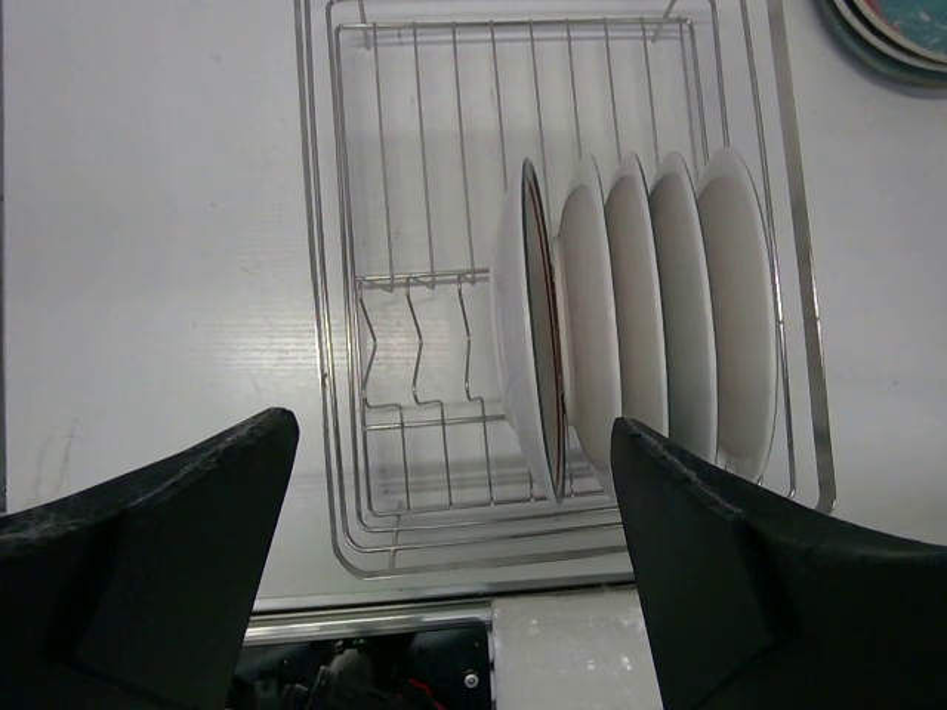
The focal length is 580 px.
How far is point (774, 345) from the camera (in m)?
0.26
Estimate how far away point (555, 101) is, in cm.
46.3
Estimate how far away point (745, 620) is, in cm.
7.5
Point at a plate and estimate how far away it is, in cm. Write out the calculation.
Position in the image: (728, 203)
Edge pixels: (713, 315), (772, 310)
Size in the image = √((772 − 713)² + (315 − 310)²) = 59 px
True size ≈ 2.6 cm
Distance from the camera = focal length × true size / size in the image = 580 × 2.6 / 59 = 25.6 cm
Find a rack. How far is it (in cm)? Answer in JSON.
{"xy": [446, 92], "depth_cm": 45.5}
